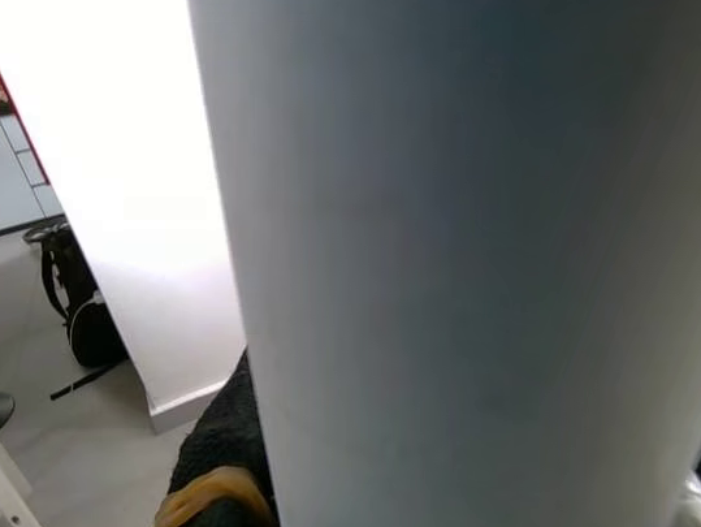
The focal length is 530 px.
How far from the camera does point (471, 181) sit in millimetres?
46

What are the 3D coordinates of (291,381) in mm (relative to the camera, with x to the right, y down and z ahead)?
(-7, 14, 60)

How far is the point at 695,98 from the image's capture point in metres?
0.042

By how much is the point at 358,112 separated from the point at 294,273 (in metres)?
0.018

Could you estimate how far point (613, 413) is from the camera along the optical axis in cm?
5.3

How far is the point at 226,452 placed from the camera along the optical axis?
67 millimetres

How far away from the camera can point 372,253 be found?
0.050 metres

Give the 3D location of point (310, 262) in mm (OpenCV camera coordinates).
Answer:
(-4, 0, 53)

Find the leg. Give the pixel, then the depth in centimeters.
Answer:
(477, 284), 4.8 centimeters

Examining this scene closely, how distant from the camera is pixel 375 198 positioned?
0.048m

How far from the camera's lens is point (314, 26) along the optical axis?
46 millimetres

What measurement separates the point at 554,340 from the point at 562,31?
1.07 inches

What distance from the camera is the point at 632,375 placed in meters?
0.051

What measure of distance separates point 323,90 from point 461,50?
0.49 inches

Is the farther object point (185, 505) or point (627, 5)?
point (185, 505)
